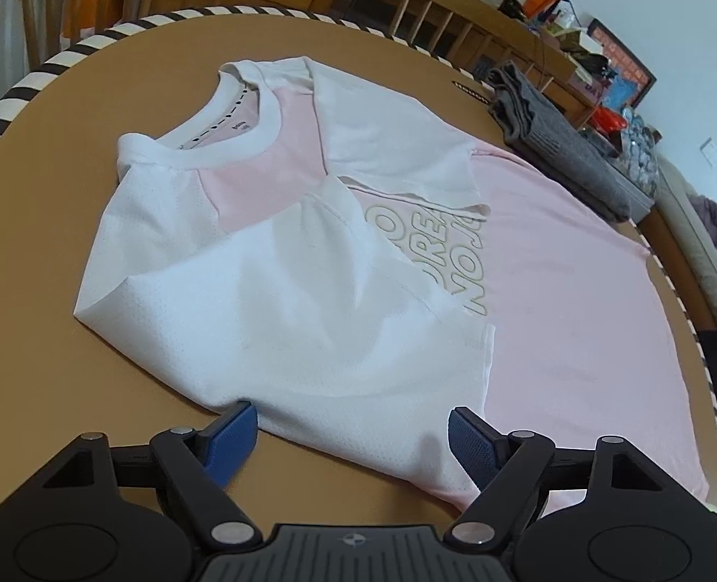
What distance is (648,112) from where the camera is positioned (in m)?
1.268

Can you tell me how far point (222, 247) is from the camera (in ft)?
0.617

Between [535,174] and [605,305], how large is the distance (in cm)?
17.7

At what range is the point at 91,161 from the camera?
19.8 cm

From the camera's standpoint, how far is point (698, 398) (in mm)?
378

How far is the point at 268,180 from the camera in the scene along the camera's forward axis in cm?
24.4

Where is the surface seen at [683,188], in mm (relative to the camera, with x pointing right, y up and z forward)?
(1386, 463, 1319)

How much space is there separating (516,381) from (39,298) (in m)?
0.264

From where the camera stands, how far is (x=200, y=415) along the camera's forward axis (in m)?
0.152

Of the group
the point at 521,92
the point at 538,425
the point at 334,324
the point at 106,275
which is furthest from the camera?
the point at 521,92

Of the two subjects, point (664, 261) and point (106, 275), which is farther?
point (664, 261)

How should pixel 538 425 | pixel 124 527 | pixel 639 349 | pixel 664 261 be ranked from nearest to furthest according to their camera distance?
pixel 124 527 → pixel 538 425 → pixel 639 349 → pixel 664 261

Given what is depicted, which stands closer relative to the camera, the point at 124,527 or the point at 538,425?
the point at 124,527

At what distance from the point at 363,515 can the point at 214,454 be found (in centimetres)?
8.4

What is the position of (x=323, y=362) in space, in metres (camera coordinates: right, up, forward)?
(-0.016, -0.032, 0.182)

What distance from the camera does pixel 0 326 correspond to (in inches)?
5.05

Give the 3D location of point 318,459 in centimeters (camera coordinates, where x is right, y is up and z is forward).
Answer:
(-1.7, -7.1, 16.3)

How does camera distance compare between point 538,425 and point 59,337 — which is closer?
point 59,337

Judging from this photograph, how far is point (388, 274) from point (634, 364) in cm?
27.3

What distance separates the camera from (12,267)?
0.144 m

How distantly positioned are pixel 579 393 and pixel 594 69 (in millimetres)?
956

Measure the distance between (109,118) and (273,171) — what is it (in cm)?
12.4

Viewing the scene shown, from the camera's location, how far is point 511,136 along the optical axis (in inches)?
18.81
